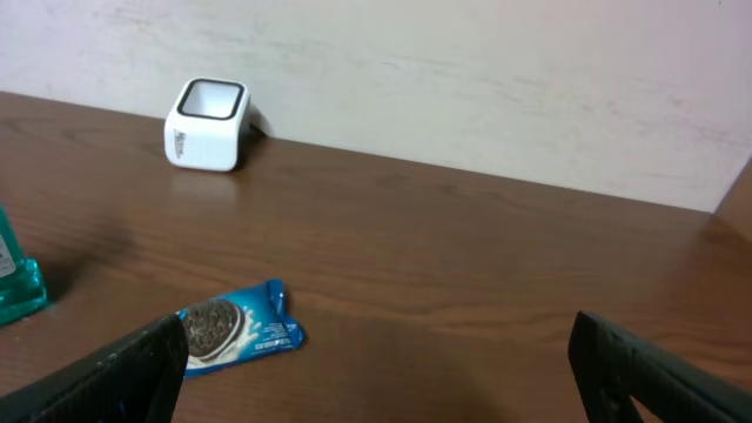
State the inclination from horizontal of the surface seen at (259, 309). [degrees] 21°
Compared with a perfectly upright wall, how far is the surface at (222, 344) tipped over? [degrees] 32°
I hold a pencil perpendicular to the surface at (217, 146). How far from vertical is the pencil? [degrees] 86°
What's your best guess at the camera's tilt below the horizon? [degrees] 31°
